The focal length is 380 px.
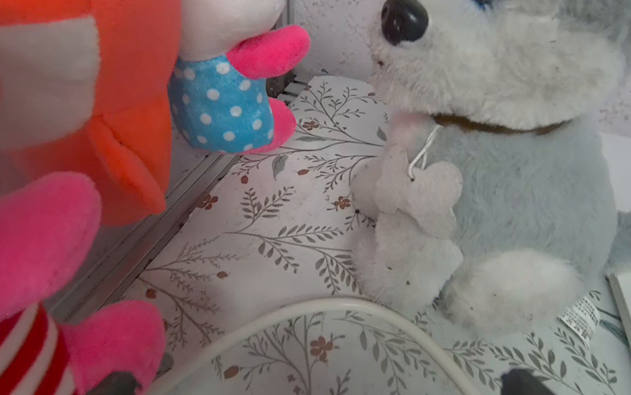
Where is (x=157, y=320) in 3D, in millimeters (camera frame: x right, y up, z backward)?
(-67, -49, -171)

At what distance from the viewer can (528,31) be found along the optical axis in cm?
13.6

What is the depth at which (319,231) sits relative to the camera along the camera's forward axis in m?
0.285

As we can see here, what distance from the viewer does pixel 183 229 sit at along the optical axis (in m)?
0.289

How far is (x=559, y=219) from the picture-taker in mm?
180

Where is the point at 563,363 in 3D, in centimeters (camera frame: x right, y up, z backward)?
(13.7, -8.5, -21.2)

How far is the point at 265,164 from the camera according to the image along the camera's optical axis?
341 millimetres

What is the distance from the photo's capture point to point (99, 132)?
0.169m

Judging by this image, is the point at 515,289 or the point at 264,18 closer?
the point at 515,289

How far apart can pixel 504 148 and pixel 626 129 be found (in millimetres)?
307

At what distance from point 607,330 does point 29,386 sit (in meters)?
0.280

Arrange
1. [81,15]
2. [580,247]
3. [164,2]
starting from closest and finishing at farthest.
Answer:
[81,15] < [164,2] < [580,247]

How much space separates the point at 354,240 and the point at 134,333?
15.6cm

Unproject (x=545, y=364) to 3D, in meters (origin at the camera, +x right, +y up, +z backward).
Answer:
(0.127, -0.085, -0.211)

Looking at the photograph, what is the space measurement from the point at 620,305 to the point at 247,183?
269 mm

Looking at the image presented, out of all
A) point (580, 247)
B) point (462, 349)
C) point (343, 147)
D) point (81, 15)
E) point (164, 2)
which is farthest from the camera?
point (343, 147)

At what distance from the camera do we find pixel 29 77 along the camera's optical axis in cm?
14.3

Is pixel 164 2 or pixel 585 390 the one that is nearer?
pixel 164 2

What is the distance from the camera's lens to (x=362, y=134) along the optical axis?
368mm

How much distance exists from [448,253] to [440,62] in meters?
0.095

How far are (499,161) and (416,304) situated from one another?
9.4cm

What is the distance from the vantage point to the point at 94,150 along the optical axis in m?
0.172

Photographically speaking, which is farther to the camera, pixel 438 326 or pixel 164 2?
pixel 438 326
